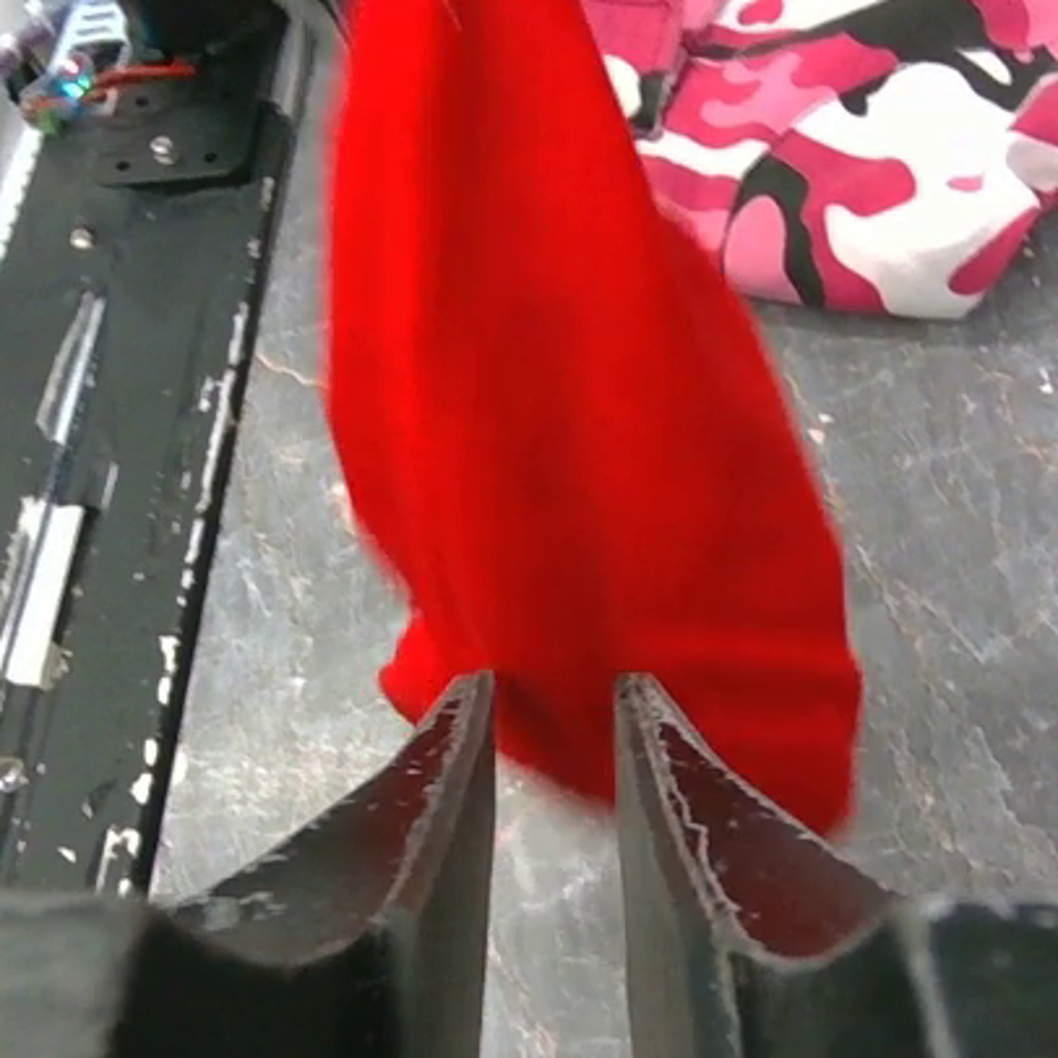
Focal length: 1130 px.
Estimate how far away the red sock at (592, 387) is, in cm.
15.2
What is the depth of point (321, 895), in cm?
7.8
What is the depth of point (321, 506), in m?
0.395
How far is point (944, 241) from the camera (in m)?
0.367
